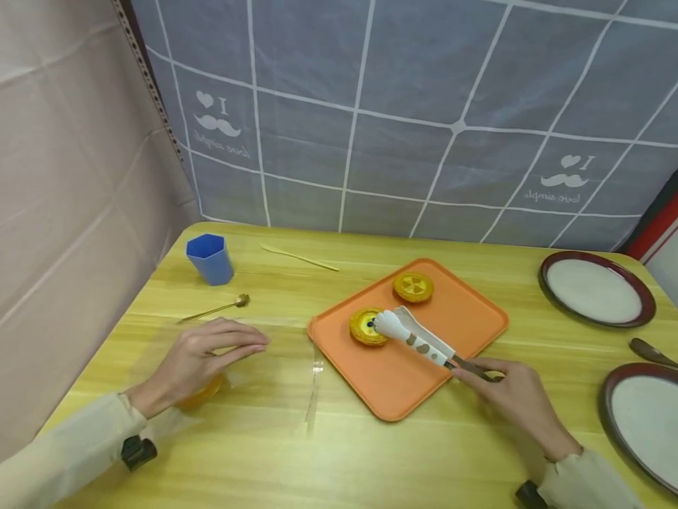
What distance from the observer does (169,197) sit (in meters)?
0.808

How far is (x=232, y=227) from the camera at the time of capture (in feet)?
2.433

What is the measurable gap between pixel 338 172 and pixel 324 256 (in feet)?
0.636

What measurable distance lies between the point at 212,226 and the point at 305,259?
0.748ft

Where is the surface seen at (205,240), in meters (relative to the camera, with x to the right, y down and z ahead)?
(-0.229, -0.026, 0.588)

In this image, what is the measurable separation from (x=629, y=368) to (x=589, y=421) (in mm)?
120

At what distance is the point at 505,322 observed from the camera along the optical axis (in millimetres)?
550

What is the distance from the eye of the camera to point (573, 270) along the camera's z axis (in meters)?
0.621

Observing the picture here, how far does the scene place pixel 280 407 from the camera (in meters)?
0.465

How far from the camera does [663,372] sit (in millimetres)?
486

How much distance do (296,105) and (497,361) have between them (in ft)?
1.626

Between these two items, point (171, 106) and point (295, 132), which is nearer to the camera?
point (295, 132)

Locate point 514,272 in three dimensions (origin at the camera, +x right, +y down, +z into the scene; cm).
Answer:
(34.9, 4.1, 63.0)

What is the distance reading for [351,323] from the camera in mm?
529

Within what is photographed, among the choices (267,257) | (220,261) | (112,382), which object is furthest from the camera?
(267,257)

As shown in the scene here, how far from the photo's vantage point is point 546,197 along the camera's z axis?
1.944 ft

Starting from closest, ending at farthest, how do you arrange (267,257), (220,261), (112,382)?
(112,382) → (220,261) → (267,257)

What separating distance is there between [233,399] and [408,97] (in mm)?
533

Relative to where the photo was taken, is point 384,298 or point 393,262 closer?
point 384,298

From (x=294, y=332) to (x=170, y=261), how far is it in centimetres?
30.3

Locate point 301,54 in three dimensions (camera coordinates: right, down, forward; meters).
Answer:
(-0.050, -0.301, 0.450)

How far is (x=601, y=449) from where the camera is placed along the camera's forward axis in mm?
421

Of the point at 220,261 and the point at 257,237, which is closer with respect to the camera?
the point at 220,261
